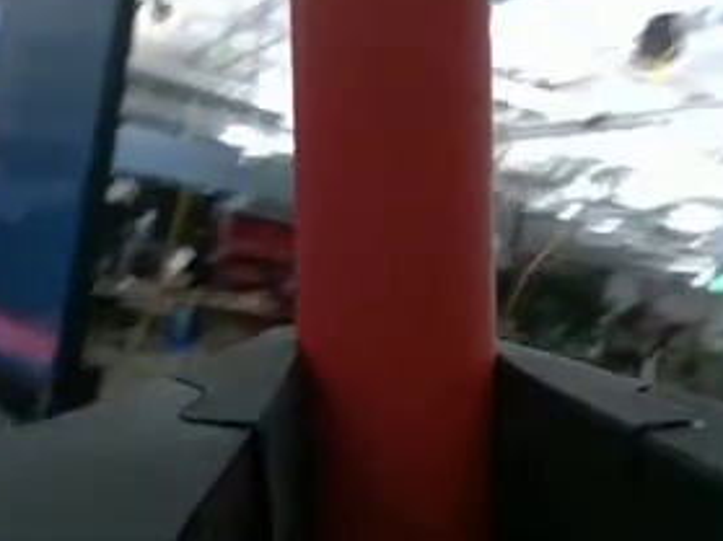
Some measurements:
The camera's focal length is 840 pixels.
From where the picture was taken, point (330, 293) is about 9 cm away.
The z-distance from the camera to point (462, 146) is 9 cm.
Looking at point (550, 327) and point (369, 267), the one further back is point (550, 327).
